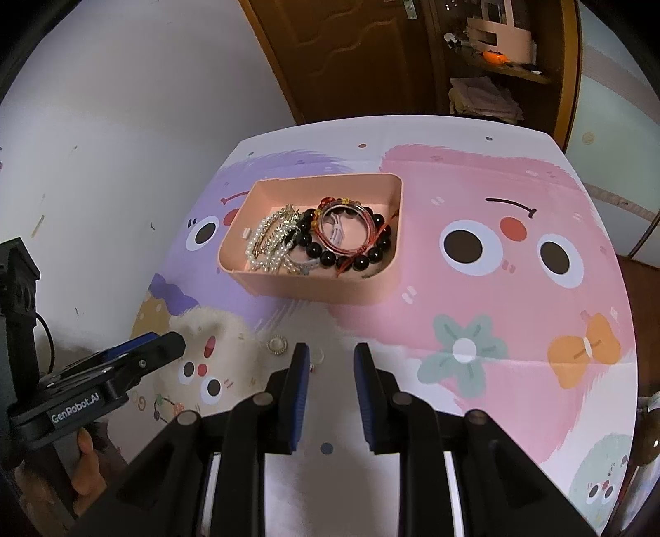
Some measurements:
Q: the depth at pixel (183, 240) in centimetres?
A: about 36.1 cm
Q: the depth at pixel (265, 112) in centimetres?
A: about 109.2 cm
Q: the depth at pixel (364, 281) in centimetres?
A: about 18.4 cm
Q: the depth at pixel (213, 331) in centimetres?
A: about 25.6 cm
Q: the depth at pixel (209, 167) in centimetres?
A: about 86.0 cm
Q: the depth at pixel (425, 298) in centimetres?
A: about 21.2 cm
